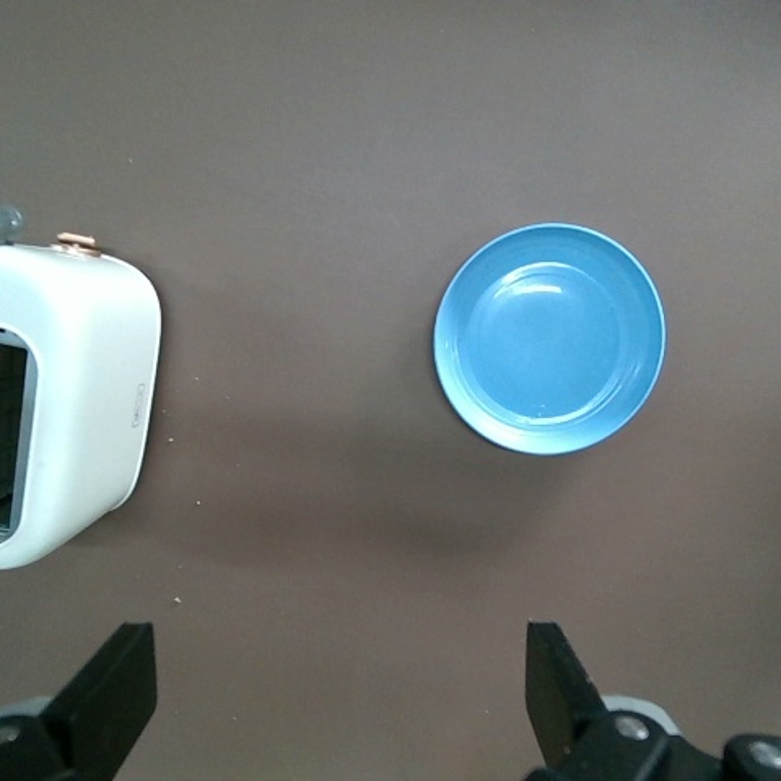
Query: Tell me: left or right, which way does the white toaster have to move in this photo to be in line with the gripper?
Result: right
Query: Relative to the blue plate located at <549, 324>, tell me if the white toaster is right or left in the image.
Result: left
